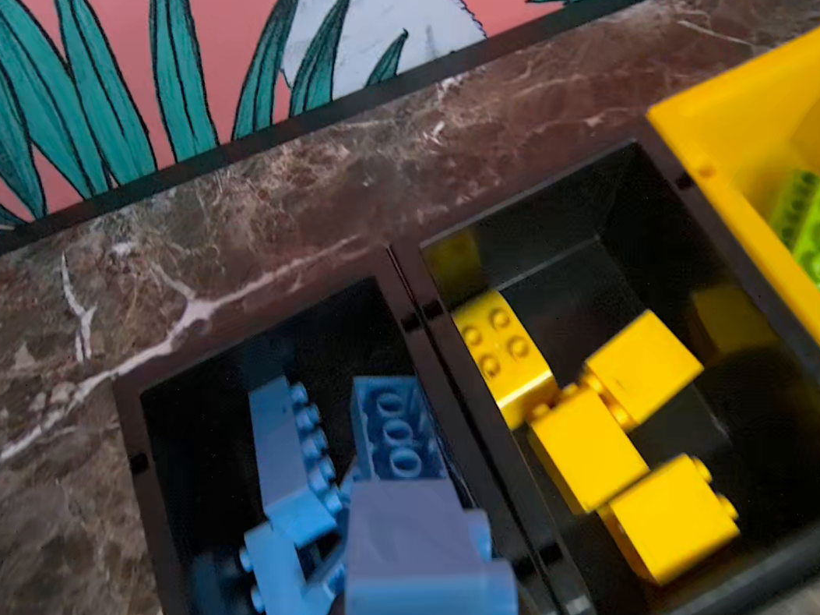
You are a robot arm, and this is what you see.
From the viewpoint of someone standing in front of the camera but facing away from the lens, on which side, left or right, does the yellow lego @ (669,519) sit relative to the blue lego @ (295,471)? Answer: right
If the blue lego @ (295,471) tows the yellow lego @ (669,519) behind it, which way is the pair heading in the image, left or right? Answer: left
